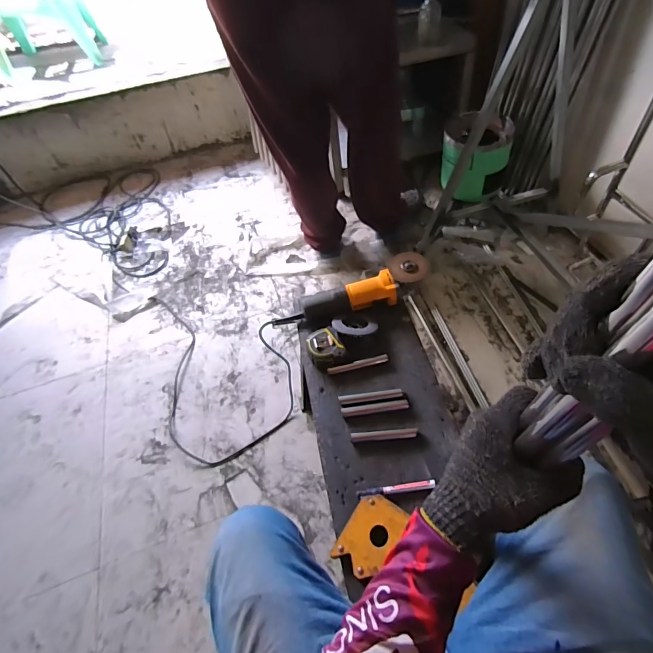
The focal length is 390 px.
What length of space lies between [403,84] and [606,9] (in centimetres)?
72.9

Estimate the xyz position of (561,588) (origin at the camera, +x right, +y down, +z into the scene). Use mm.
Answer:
(282, 307, 473)

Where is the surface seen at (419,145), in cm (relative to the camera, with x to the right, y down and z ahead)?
(41.6, -80.5, 163.0)

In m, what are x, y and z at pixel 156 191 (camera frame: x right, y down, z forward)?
(-0.788, -0.647, 1.858)

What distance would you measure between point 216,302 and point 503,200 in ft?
3.954

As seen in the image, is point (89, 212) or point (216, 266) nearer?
point (216, 266)

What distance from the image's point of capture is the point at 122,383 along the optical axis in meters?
1.318

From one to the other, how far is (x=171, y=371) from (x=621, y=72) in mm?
1660

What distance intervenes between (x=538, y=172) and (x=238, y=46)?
1.143 m

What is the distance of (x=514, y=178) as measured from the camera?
147.9 cm

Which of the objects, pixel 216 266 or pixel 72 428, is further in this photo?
pixel 216 266

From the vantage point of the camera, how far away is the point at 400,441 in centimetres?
70.7

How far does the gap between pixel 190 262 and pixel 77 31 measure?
62.25 inches

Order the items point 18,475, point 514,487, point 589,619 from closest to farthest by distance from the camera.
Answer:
point 514,487, point 589,619, point 18,475

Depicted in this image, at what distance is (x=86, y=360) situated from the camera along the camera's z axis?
1.394m

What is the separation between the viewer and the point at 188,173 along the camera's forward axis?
1927 mm

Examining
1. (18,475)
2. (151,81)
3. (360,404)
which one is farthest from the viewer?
(151,81)

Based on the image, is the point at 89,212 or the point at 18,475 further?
the point at 89,212

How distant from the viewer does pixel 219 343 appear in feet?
4.460

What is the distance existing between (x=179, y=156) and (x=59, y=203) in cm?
58.2

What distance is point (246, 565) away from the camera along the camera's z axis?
538mm

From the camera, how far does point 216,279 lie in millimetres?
1519

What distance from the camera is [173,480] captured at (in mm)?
1125
